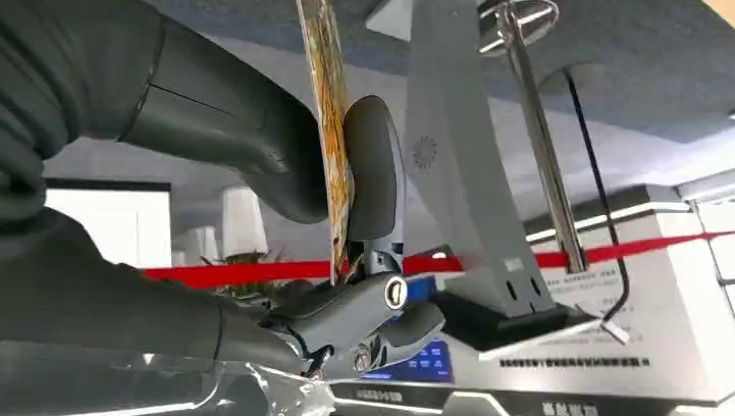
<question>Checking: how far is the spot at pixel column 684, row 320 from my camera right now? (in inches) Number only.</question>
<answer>175.3</answer>
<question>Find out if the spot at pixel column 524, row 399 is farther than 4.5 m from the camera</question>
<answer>Yes.</answer>
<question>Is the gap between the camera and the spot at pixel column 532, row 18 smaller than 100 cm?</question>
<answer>No.</answer>
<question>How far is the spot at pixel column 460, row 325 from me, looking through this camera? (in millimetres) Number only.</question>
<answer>1027</answer>
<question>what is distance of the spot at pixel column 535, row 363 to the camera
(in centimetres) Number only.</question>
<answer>559.6</answer>
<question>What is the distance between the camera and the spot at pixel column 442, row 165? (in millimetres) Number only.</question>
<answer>1188</answer>
